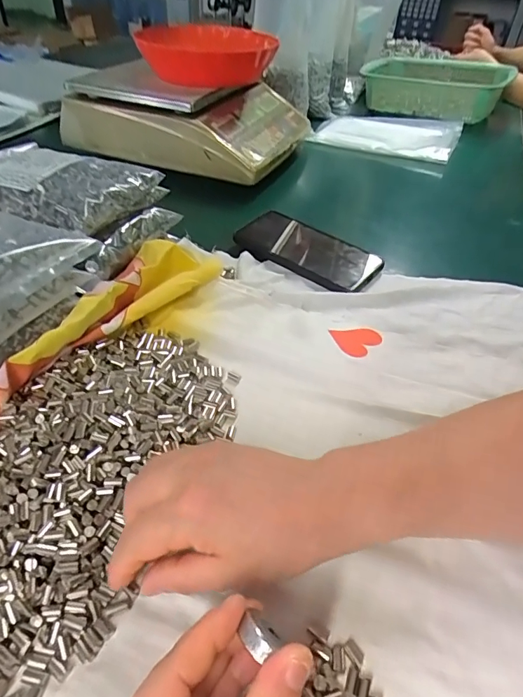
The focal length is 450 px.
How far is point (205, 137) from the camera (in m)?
0.674
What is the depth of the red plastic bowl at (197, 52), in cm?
66.9
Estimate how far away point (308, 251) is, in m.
0.499
